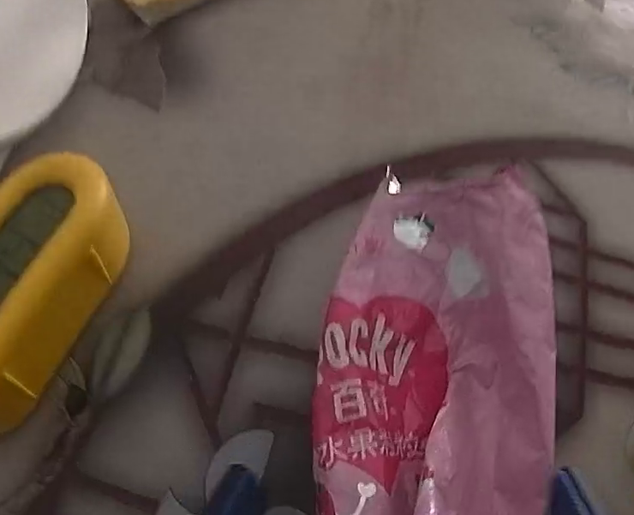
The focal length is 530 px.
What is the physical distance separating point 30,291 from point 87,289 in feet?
0.067

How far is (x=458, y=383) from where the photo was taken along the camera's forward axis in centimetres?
10.9

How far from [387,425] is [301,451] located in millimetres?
32

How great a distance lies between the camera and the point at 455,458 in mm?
99

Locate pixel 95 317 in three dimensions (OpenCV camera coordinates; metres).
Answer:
(-0.068, 0.016, 0.149)

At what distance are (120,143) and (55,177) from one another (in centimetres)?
5.0

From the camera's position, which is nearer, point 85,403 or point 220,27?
point 85,403

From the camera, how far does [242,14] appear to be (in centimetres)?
24.1

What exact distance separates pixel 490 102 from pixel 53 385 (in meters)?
0.187

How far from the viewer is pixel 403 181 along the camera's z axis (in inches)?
6.88

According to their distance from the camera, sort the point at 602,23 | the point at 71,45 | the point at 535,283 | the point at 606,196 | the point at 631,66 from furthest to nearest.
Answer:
the point at 602,23 → the point at 631,66 → the point at 71,45 → the point at 606,196 → the point at 535,283

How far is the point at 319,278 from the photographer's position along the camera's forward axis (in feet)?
0.506

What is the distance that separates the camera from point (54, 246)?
0.130m

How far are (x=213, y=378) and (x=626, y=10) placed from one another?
12.37 inches

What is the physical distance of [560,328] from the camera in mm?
143

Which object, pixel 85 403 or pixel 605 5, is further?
pixel 605 5

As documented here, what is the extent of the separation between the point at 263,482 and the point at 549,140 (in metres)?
0.160

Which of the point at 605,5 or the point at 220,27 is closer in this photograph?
the point at 220,27

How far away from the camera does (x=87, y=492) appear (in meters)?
0.121

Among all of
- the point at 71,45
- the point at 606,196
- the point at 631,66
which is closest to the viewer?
the point at 606,196

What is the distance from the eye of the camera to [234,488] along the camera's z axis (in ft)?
0.338

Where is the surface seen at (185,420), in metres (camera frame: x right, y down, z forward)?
(-0.036, 0.041, 0.132)

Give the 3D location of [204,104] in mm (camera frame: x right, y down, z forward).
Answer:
(-46, -61, 201)
